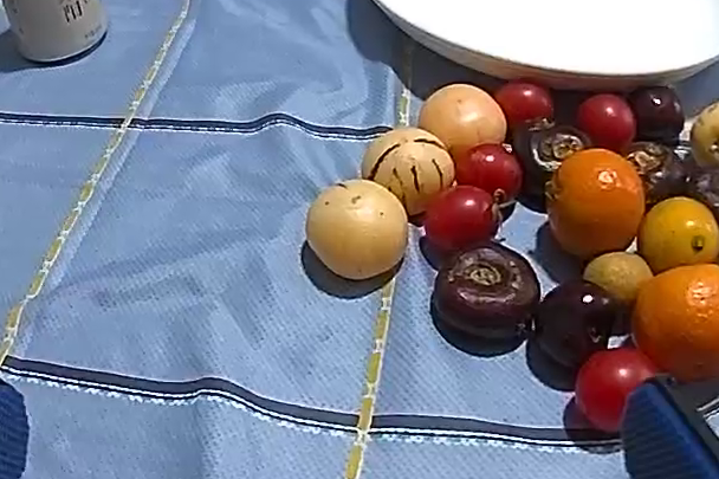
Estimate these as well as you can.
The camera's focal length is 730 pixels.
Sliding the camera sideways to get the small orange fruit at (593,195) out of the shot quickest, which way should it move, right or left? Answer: Left
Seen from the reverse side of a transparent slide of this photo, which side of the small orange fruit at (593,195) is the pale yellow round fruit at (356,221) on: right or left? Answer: Right
